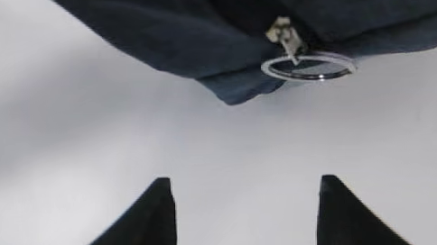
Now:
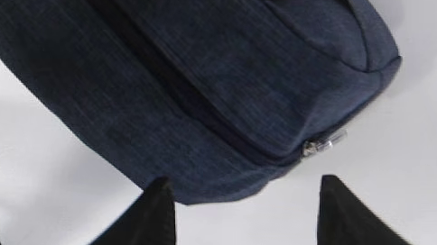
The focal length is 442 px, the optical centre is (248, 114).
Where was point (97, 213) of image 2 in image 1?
[38, 166]
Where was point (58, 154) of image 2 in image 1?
[12, 77]
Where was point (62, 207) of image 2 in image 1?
out of view
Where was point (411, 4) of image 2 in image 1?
out of view
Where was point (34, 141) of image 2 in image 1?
out of view
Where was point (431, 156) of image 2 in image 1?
out of view
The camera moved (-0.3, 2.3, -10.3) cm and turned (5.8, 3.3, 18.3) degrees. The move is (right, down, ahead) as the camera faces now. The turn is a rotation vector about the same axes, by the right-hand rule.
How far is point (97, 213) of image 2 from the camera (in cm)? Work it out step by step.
In image 1: (38, 166)
Lens distortion: small
With the camera's turn undone = (38, 166) rotated by (-5.8, -3.3, -18.3) degrees = (37, 285)
Shift in y = 285 - 213 = 72 px
Pixels from centre = 285 - 114 = 171 px
Depth = (focal length * move down - pixels from centre * move ahead) / shift = (442 * 2.3 - 171 * (-10.3)) / 72 = (1016.6 - (-1761.3)) / 72 = 2777.9 / 72 = 38.6 cm
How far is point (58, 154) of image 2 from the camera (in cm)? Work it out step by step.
In image 1: (12, 77)
Lens distortion: small
With the camera's turn undone = (12, 77) rotated by (-5.8, -3.3, -18.3) degrees = (-15, 204)
Shift in x = -15 - 58 = -73 px
Pixels from centre = -15 - 248 = -263 px
Depth = (focal length * move right - pixels from centre * move ahead) / shift = (442 * (-0.3) - (-263) * (-10.3)) / (-73) = (-132.6 - 2708.9) / (-73) = -2841.5 / (-73) = 38.9 cm
